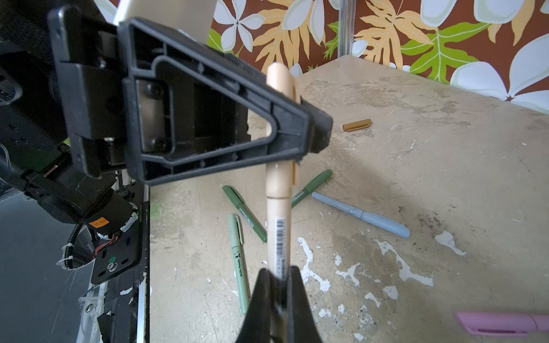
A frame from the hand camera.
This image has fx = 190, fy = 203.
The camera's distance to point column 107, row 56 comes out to 8.4cm.
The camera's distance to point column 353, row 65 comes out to 61.5cm.
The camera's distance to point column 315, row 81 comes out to 59.3cm.
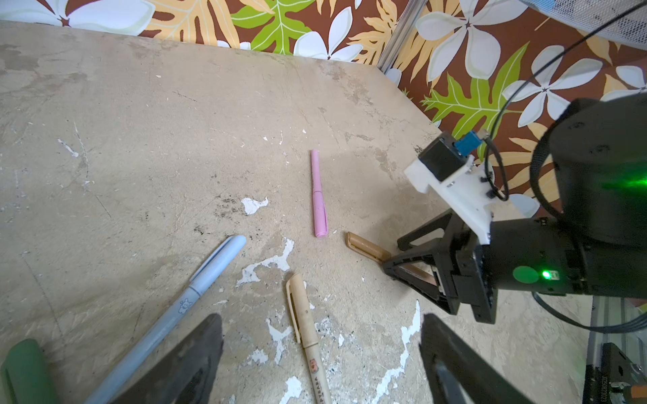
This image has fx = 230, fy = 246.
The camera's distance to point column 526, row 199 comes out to 55.0cm.
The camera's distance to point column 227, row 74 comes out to 37.3cm.
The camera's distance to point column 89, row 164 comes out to 21.3cm.
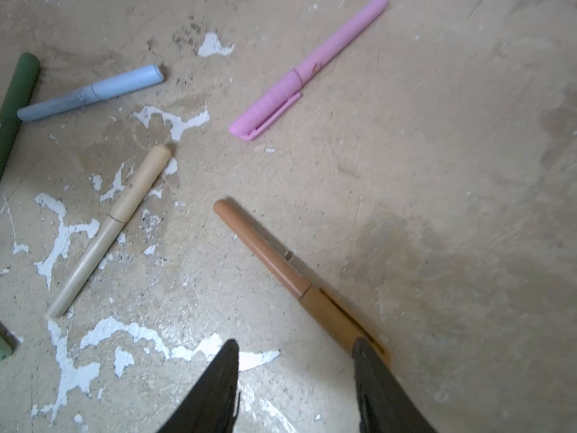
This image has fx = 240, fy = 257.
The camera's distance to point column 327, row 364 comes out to 14.0cm.
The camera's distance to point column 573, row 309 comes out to 12.1cm.
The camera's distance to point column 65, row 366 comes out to 17.3cm.
